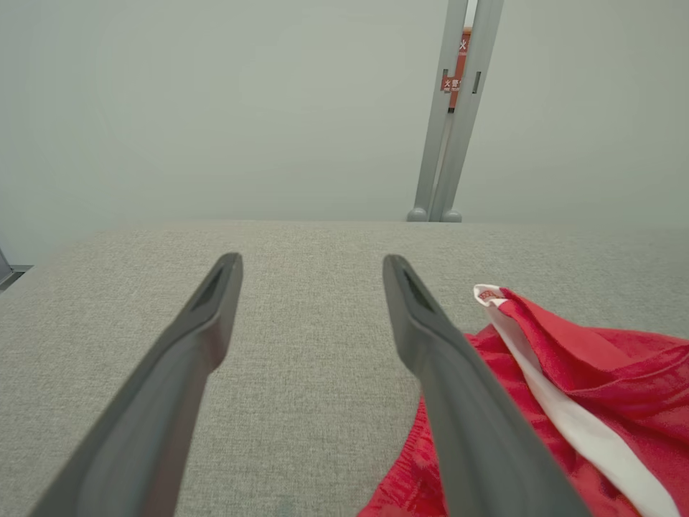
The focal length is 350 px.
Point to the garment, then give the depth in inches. [596, 401], 7.6 inches
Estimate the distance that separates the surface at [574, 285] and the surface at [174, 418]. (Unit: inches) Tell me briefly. Estimated: 14.2 inches.
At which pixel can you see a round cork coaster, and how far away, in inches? I'd need a view that shows the round cork coaster, and this one doesn't.
